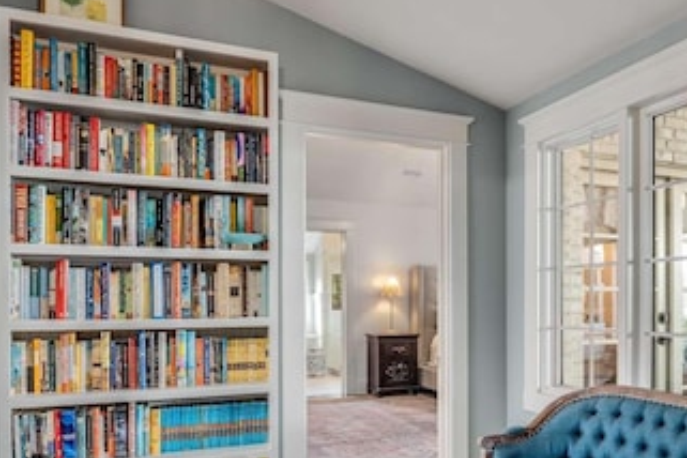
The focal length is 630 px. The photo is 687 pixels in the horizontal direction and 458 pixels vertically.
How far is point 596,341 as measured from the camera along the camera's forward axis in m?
3.14

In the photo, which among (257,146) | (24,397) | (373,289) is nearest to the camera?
(24,397)

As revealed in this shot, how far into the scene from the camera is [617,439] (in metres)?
2.49

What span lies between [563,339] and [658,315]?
66cm

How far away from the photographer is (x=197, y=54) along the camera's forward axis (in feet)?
10.0

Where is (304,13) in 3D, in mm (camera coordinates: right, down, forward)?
(-183, -1075, 3421)

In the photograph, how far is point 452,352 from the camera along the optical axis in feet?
11.6

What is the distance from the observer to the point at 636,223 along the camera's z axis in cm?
286

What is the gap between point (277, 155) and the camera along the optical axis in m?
3.09

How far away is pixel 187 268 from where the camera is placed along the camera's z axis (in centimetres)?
287

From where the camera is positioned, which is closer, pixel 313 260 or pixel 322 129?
pixel 322 129

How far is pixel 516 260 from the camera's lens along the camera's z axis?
3.62 meters

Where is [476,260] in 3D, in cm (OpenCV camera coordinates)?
(78, 19, 365)

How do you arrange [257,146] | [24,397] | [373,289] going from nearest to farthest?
[24,397] < [257,146] < [373,289]

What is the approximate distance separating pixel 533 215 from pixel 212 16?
194 centimetres

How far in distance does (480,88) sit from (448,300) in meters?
1.20

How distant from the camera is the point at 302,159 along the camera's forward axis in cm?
337

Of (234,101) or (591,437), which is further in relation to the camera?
(234,101)

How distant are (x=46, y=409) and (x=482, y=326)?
7.44 feet

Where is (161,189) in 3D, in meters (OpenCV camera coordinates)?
(-0.80, -0.16, 2.94)

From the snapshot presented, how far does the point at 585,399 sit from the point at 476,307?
968 millimetres

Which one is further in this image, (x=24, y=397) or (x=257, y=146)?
(x=257, y=146)

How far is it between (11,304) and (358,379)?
18.7 ft
